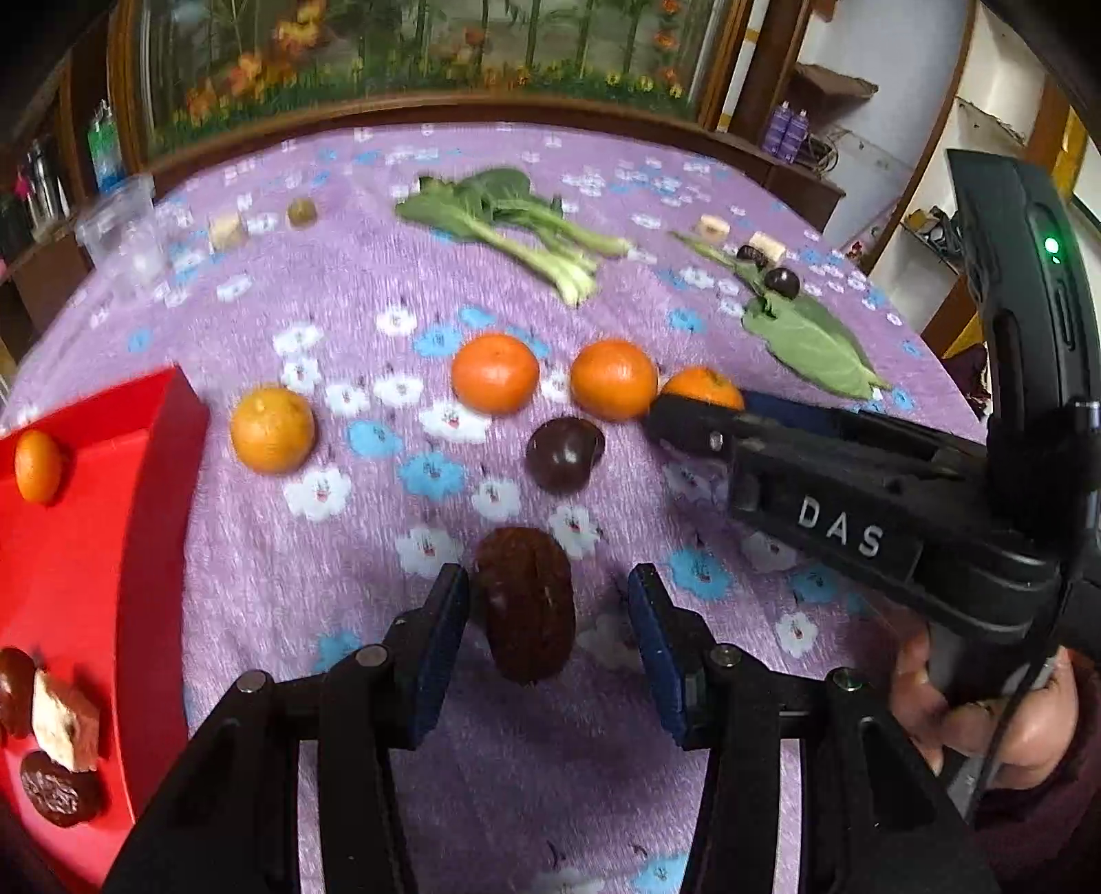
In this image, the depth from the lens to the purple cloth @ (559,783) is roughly 0.094 meters.
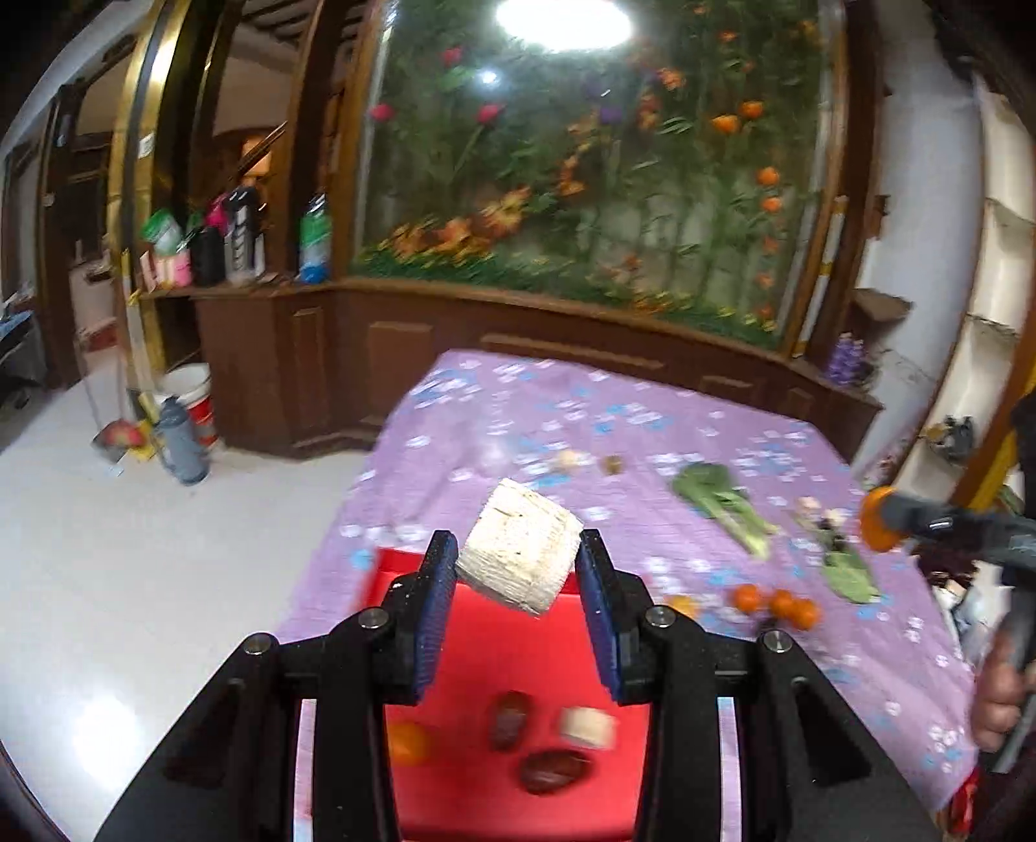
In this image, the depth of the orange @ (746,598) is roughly 0.330 meters.
